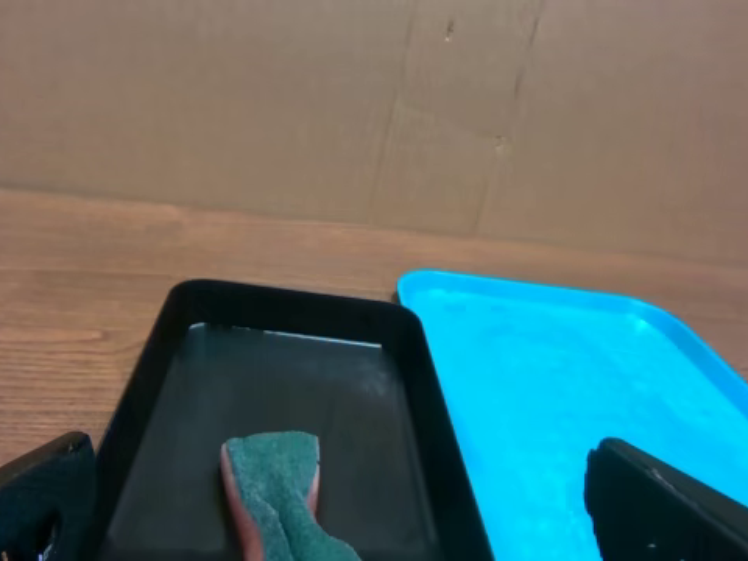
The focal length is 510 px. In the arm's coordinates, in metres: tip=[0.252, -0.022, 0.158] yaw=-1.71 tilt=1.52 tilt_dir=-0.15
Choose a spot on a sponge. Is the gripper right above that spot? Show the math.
Sponge: at (270, 462)
Spot straight below the gripper: below the image
Error right in the image ~ -0.012 m
Error up in the image ~ 0.123 m
Image right, in the arm's axes = (cos(yaw), sin(yaw)) = (cos(-1.71), sin(-1.71)) = (-0.139, -0.990)
Image up, in the arm's axes = (-sin(yaw), cos(yaw)) = (0.990, -0.139)
Move = error right * image right + error up * image up = -0.012 * (-0.139, -0.990) + 0.123 * (0.990, -0.139) = (0.123, -0.005) m
New position = tip + move = (0.252, -0.022) + (0.123, -0.005) = (0.375, -0.027) m
Length of the move = sqrt(0.123**2 + (-0.005)**2) = 0.123 m
Lined up (within 0.02 m)? 0.123 >= 0.02, so no
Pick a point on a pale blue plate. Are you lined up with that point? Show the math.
Pale blue plate: at (575, 366)
Spot straight below the gripper: below the image
Error right in the image ~ 0.236 m
Error up in the image ~ 0.282 m
Image right, in the arm's axes = (cos(yaw), sin(yaw)) = (cos(-1.71), sin(-1.71)) = (-0.139, -0.990)
Image up, in the arm's axes = (-sin(yaw), cos(yaw)) = (0.990, -0.139)
Move = error right * image right + error up * image up = 0.236 * (-0.139, -0.990) + 0.282 * (0.990, -0.139) = (0.246, -0.273) m
New position = tip + move = (0.252, -0.022) + (0.246, -0.273) = (0.498, -0.295) m
Length of the move = sqrt(0.246**2 + (-0.273)**2) = 0.367 m
Lined up (within 0.02 m)? 0.367 >= 0.02, so no
